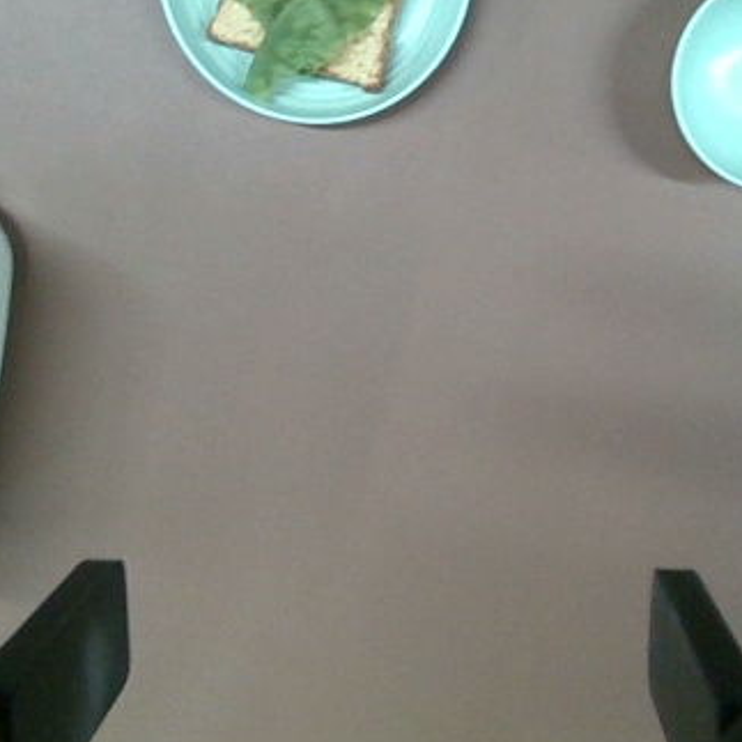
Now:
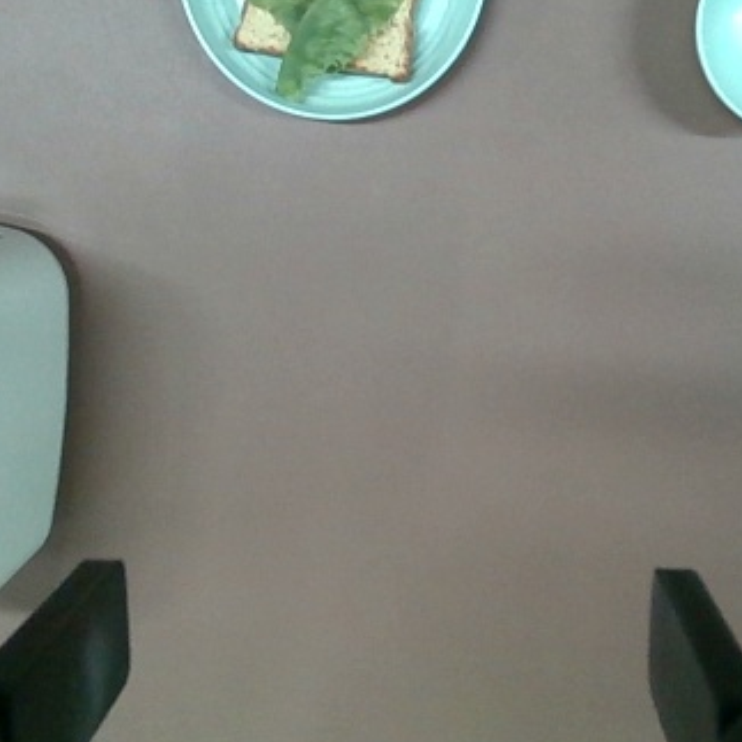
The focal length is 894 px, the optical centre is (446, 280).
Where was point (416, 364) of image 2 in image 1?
[360, 377]
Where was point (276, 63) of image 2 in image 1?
[248, 58]
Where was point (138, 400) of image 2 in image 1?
[74, 384]
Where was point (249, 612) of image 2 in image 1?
[164, 610]
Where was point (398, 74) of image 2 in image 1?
[370, 84]
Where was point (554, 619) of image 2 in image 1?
[472, 648]
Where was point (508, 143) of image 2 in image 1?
[475, 165]
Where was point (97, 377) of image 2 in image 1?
[34, 357]
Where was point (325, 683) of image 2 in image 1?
[234, 689]
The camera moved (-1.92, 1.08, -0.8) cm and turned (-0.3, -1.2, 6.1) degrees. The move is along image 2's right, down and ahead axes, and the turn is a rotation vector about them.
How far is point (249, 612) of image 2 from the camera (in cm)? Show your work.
In image 1: (164, 610)
Lens distortion: small
Without the rotation = (164, 610) rotated by (0.3, 1.2, -6.1) degrees = (221, 630)
Parallax in x = 221 − 249 = -28 px
Pixels from centre = 221 − 446 = -225 px
Depth = (focal length × move right − pixels from centre × move ahead) / parallax = (894 × (-1.92) − (-225) × (-0.8)) / (-28) = (-1716.48 − 180) / (-28) = -1896.48 / (-28) = 67.7 cm
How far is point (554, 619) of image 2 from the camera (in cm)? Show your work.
In image 1: (472, 648)
Lens distortion: small
Without the rotation = (472, 648) rotated by (0.3, 1.2, -6.1) degrees = (529, 637)
Parallax in x = 529 − 554 = -25 px
Pixels from centre = 529 − 446 = 83 px
Depth = (focal length × move right − pixels from centre × move ahead) / parallax = (894 × (-1.92) − 83 × (-0.8)) / (-25) = (-1716.48 − (-66.4)) / (-25) = -1650.08 / (-25) = 66.0 cm
